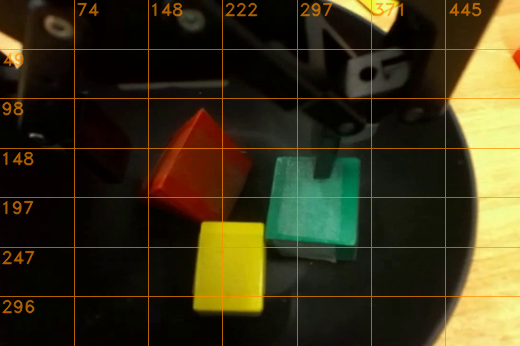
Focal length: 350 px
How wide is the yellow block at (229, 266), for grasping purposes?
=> approximately 2.8 cm
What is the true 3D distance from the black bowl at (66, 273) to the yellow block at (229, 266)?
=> approximately 6.9 cm
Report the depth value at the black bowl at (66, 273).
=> approximately 14.7 cm
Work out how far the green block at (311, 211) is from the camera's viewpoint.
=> approximately 14.7 cm
